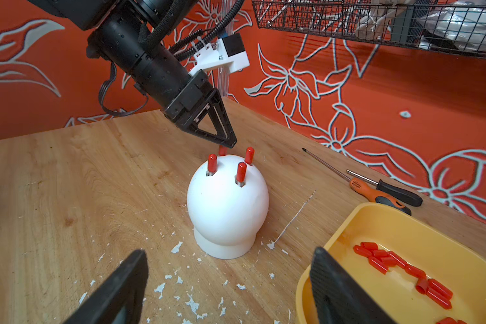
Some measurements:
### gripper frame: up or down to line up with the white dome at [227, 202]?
In the end effector's frame, the vertical direction toward the white dome at [227, 202] is down.

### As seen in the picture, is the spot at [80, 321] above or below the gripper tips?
The spot at [80, 321] appears below the gripper tips in the picture.

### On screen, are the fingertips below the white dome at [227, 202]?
Yes.

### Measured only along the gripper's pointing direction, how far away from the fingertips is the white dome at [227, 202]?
Counting only the direction the gripper points, the white dome at [227, 202] is ahead of the jaw tips by 5.8 in.

